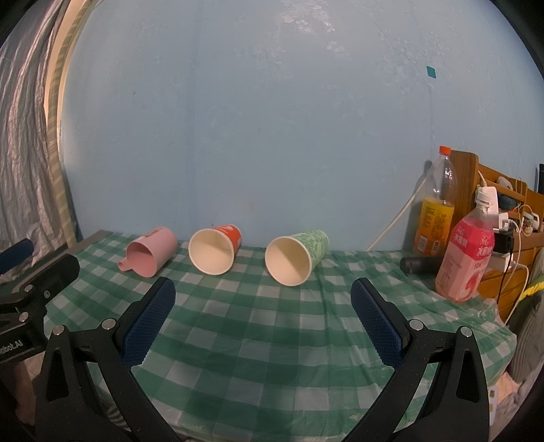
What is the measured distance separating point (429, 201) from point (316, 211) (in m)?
0.26

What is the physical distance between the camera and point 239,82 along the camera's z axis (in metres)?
0.36

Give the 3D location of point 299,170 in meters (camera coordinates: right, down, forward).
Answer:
(0.071, -0.103, 0.414)

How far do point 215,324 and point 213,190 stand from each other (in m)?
0.29

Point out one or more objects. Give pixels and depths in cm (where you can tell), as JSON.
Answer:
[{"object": "black cylinder", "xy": [420, 265], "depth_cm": 33.4}, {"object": "orange-drink bottle", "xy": [437, 210], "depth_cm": 32.7}, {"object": "pink plastic mug", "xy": [151, 251], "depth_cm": 31.8}, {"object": "red paper cup", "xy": [214, 249], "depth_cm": 40.7}, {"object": "pink drink bottle", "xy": [467, 253]}, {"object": "green patterned paper cup", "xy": [295, 259], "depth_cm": 37.1}]

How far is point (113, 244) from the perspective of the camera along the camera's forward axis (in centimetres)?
44.2

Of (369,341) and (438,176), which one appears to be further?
(438,176)

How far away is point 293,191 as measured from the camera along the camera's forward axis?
43.0 centimetres

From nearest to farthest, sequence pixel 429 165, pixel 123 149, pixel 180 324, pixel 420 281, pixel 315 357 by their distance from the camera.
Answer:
1. pixel 315 357
2. pixel 180 324
3. pixel 420 281
4. pixel 429 165
5. pixel 123 149

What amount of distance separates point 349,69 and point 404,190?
295 mm

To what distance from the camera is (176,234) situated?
0.49 metres

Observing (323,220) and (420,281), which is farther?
(323,220)

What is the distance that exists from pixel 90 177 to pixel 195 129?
393 millimetres

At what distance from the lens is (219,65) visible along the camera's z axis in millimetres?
352

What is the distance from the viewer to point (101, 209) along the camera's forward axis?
497 mm

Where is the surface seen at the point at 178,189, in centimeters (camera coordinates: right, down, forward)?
(-19.8, -7.2, 45.4)

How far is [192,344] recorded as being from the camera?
0.700ft

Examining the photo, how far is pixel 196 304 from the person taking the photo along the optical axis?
0.29 meters
